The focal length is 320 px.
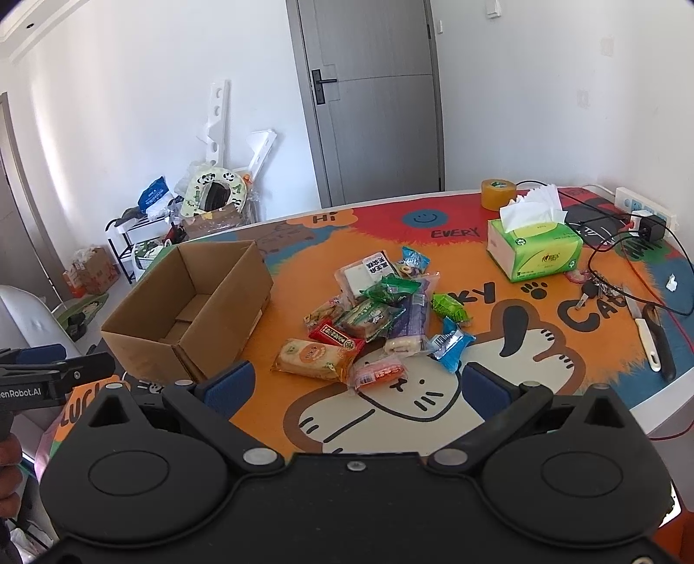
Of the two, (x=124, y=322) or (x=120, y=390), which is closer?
(x=120, y=390)

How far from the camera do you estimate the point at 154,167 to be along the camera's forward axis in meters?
1.816

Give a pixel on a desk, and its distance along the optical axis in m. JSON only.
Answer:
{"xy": [542, 330], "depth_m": 0.356}

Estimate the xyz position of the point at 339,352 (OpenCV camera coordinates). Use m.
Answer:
(-0.018, 0.070, 0.336)

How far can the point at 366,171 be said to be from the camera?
204.2 cm

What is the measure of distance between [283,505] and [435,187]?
2.305 meters

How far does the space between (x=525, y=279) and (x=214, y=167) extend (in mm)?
1672

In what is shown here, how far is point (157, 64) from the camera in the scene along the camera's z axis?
1.413m

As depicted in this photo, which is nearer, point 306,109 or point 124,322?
point 124,322

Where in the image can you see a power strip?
[646,208]

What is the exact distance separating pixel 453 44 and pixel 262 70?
43.93 inches

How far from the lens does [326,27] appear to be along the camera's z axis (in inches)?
57.87

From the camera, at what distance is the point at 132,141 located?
1.676 meters

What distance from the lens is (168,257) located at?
17.06 inches

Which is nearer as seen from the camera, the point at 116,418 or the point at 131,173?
the point at 116,418

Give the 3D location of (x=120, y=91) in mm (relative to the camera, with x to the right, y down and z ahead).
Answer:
(-1591, -1319, 1450)

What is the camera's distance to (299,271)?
0.536 m

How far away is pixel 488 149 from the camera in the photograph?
1.348 metres

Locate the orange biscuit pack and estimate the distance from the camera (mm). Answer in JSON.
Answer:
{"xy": [314, 358], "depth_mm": 335}

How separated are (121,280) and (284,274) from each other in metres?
2.395
